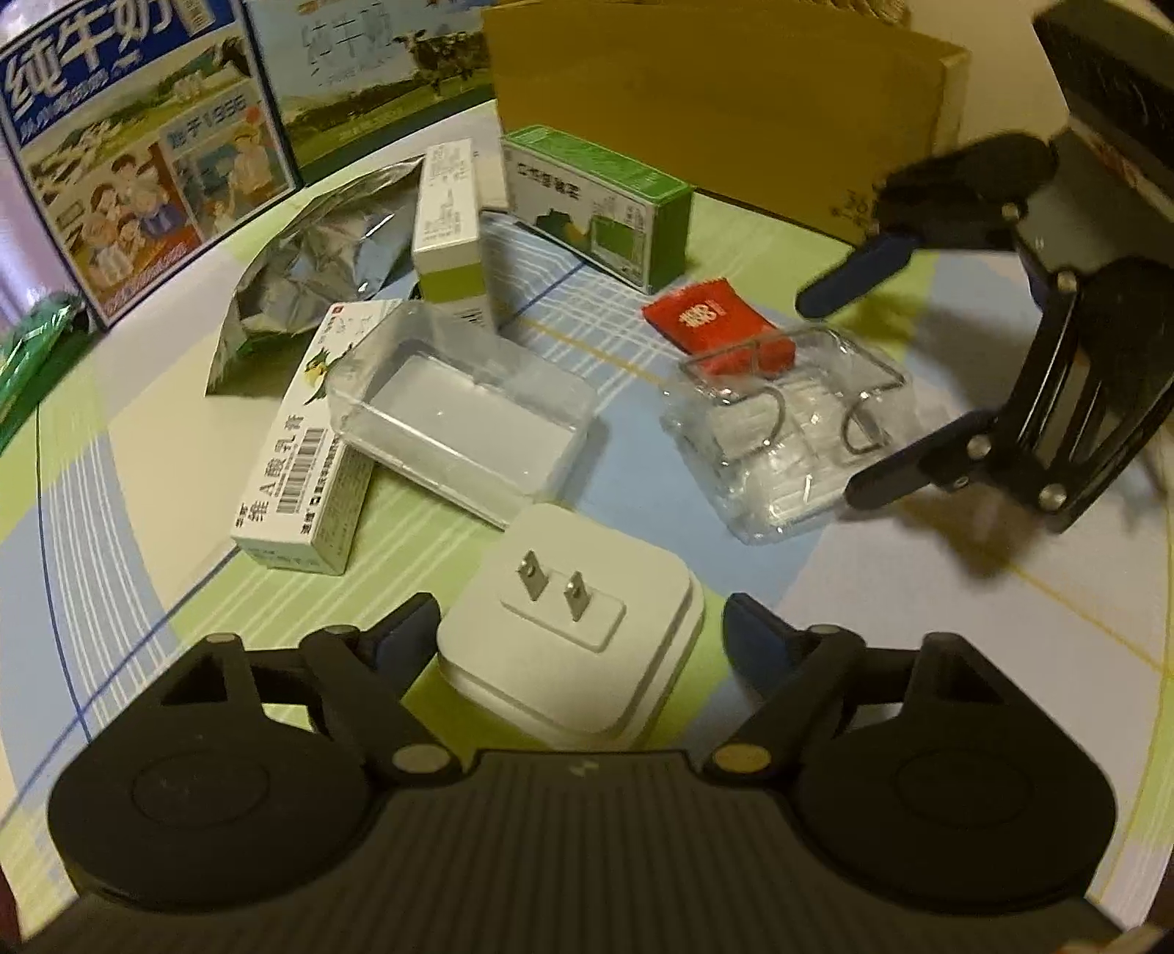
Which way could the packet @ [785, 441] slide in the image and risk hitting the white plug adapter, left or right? left
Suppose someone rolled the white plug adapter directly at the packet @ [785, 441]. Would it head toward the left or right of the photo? right
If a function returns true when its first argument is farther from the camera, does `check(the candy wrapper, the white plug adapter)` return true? yes
